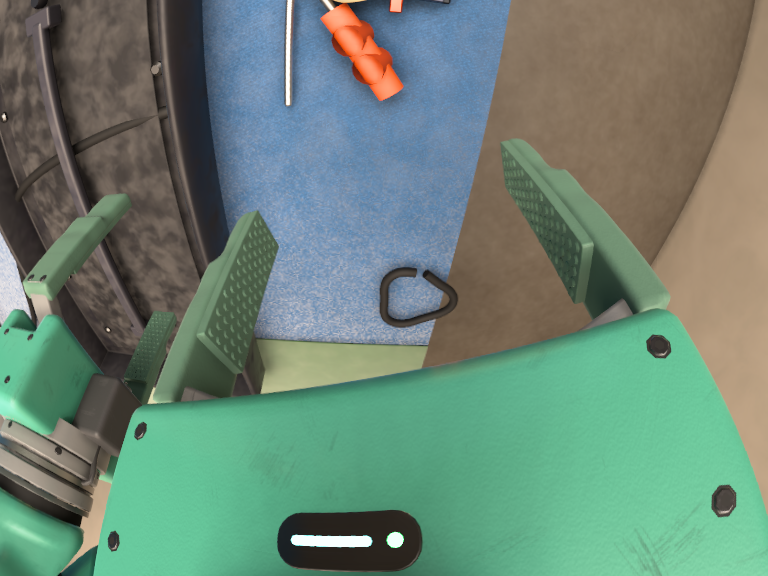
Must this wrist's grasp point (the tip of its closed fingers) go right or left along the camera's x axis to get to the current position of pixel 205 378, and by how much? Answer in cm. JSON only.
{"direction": "left", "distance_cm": 5.2}

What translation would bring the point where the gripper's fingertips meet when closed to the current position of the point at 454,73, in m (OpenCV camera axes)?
(0.086, -0.220, 0.218)

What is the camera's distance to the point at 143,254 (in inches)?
19.79

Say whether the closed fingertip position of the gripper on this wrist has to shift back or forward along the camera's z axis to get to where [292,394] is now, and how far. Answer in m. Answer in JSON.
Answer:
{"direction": "back", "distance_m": 0.087}

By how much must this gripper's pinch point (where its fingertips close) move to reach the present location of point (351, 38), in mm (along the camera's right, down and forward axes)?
(-33, -226, 161)

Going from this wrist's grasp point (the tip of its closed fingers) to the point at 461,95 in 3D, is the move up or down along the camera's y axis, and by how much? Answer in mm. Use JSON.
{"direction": "up", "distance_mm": 200}

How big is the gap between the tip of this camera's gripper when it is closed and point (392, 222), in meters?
0.37

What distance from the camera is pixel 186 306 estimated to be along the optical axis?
0.59 metres

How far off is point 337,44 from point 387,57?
0.191ft

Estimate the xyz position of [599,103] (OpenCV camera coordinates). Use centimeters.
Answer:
(79.1, -67.7, 98.3)

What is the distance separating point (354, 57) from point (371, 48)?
21mm

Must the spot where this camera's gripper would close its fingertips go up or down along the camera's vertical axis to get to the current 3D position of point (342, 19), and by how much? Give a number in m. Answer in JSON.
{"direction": "up", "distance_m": 0.242}

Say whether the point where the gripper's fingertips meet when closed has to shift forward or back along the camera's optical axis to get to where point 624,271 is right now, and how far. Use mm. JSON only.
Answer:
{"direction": "back", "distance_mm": 77}

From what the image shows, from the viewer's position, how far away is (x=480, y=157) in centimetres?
116.3

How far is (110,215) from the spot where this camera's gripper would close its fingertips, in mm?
167

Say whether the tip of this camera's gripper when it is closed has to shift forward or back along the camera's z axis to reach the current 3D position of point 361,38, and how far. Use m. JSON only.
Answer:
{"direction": "forward", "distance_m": 0.163}

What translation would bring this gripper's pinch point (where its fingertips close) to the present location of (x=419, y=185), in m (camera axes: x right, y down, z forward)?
(0.051, -0.104, 0.327)

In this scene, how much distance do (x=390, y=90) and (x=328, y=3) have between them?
0.12 meters

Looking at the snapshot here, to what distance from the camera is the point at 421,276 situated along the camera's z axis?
0.59m

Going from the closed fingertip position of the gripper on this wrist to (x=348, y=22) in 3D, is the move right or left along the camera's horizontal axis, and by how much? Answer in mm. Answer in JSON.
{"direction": "left", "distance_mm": 36}
